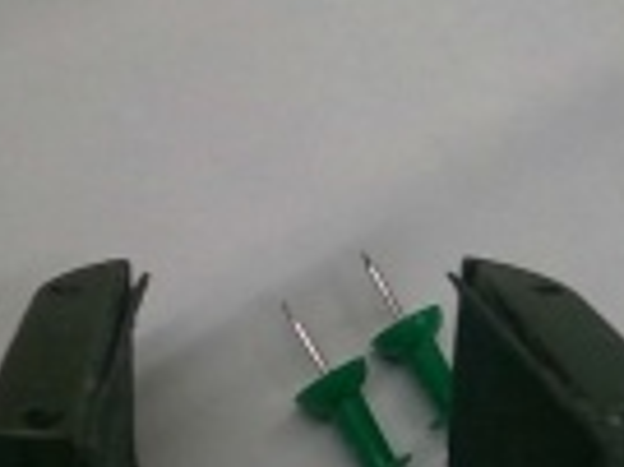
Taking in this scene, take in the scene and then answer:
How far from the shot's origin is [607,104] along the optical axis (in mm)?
153

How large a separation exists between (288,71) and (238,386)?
4.8cm

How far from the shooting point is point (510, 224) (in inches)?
5.41

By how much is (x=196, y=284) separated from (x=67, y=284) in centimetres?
3.1

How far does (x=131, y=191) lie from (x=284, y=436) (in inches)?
1.44

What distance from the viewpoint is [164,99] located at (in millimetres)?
134

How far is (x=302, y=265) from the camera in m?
0.126

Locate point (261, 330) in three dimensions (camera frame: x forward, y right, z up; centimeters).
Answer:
(12.0, -0.6, -1.2)

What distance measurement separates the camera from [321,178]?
0.439 ft

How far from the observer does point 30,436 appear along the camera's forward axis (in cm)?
6.7

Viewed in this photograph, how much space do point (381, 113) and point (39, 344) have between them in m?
0.074

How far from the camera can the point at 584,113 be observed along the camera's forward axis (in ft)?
0.494

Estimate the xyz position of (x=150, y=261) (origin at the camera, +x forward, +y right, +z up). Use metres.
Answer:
(0.121, -0.020, -0.003)

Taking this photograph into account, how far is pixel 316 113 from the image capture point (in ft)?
0.457

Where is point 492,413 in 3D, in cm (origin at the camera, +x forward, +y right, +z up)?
(8.9, 1.5, -1.6)

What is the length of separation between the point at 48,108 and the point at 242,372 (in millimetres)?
44

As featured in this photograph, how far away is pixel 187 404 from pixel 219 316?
1.2cm

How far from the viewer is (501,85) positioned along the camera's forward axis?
0.150 meters
